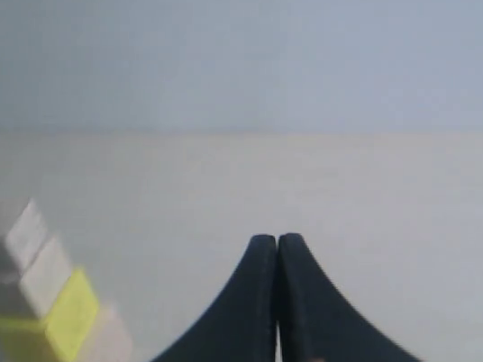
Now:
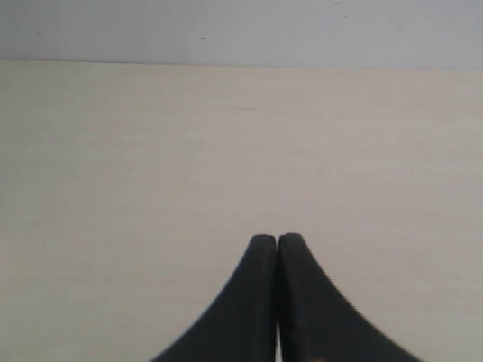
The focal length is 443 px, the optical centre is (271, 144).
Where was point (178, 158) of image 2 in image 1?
hidden
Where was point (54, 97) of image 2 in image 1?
[161, 179]
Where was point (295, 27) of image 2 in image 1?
[362, 102]
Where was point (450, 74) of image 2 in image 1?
out of view
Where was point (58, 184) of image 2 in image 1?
[177, 278]
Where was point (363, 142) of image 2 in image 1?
[428, 230]
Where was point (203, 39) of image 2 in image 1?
[279, 114]
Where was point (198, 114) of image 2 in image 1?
[280, 197]
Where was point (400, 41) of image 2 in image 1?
[464, 110]
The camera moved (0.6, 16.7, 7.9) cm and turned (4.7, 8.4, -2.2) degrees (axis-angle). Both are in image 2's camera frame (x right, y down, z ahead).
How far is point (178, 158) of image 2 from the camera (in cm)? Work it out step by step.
Match in image 1: hidden, so can't triangulate
Depth ≈ 48.1 cm
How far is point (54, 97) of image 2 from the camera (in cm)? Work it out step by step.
Match in image 1: (161, 179)
Lens distortion: small
Corrected for the turn = (161, 179) rotated by (-4.7, -8.4, 2.2) degrees = (85, 213)
Parallax in y = 213 − 97 = 116 px
Pixels from centre = 213 − 144 = 69 px
Depth = (focal length × move down − pixels from centre × move ahead) ÷ parallax = (443 × 16.7 − 69 × 7.9) ÷ 116 = (7398.1 − 545.1) ÷ 116 = 6853 ÷ 116 = 59.1 cm
